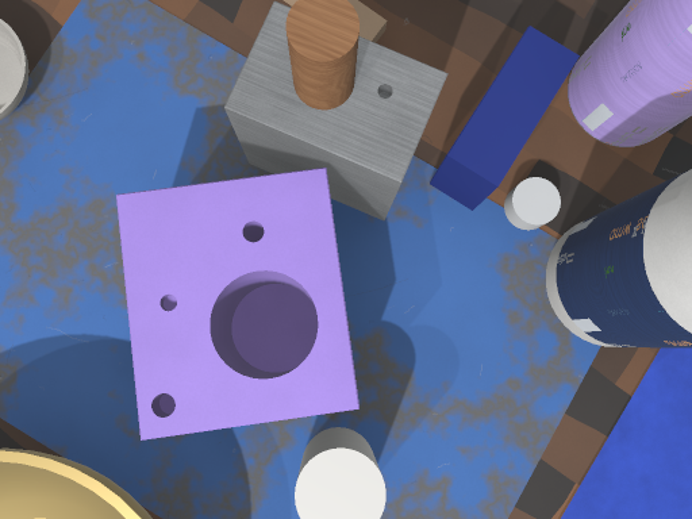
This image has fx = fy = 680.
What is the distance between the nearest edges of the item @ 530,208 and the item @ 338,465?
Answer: 12.1 centimetres.
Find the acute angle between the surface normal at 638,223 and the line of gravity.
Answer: 90°.
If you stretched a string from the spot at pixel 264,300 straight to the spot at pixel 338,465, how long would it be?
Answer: 8.7 centimetres.
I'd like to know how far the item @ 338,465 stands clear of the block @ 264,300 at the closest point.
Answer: 1.3 centimetres.
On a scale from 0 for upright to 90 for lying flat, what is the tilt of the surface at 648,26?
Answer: 0°.
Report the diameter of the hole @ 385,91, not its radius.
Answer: 0.6 centimetres.
